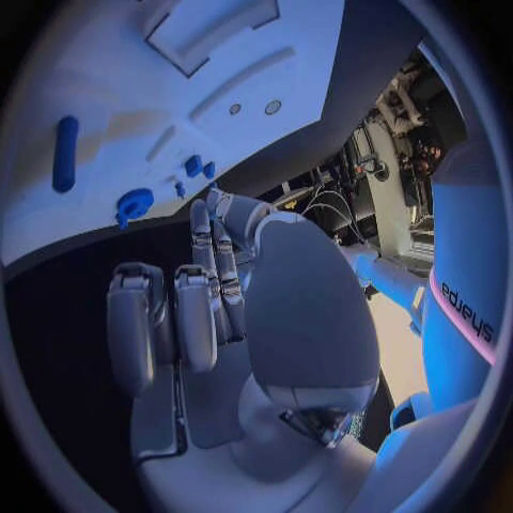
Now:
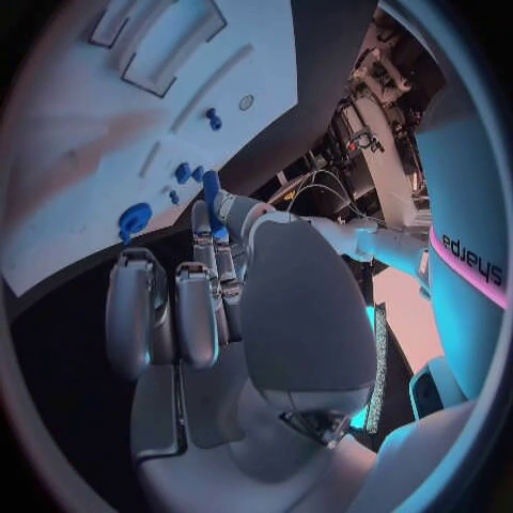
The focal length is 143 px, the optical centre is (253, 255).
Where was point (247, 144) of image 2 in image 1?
[262, 149]
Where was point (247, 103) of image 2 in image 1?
[273, 108]
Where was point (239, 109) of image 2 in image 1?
[264, 113]
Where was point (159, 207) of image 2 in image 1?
[162, 196]
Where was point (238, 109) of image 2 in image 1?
[263, 112]
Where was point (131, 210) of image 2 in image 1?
[132, 194]
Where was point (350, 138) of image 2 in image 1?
[357, 161]
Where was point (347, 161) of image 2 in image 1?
[354, 184]
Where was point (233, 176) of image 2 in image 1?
[241, 178]
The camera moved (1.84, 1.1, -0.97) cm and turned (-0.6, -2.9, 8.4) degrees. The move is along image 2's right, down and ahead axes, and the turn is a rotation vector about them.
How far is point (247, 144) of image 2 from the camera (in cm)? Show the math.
Match in image 1: (262, 149)
Lens distortion: too large to triangulate
Estimated depth ≈ 26.3 cm
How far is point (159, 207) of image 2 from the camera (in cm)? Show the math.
Match in image 1: (162, 196)
Lens distortion: too large to triangulate
Estimated depth ≈ 24.7 cm
